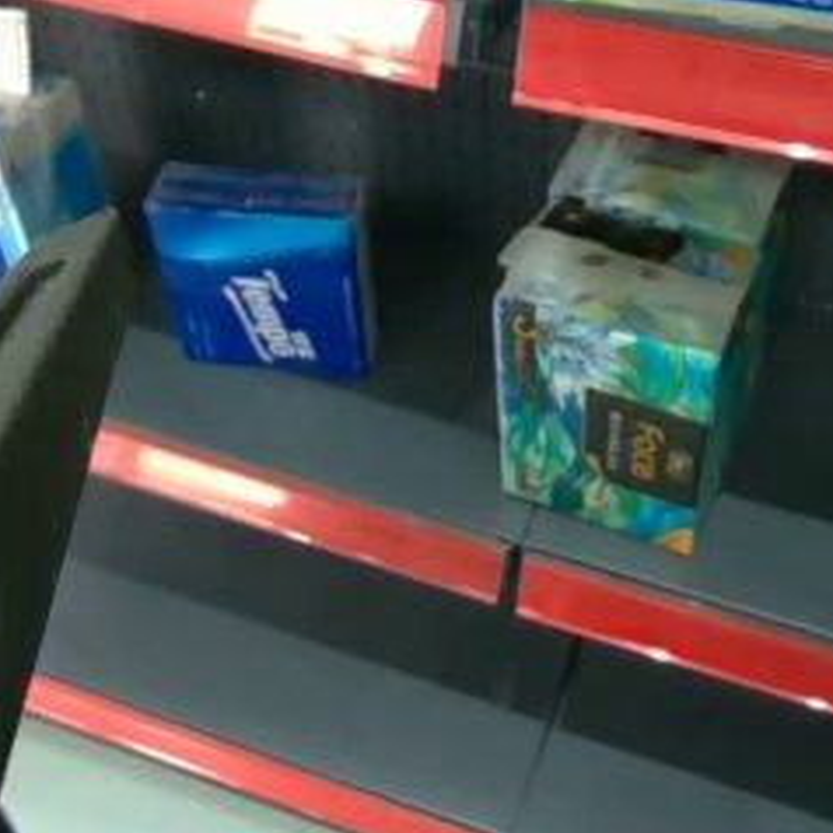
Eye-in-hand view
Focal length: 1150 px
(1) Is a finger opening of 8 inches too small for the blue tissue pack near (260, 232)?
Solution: no
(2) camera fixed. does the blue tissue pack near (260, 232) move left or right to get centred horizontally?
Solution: right
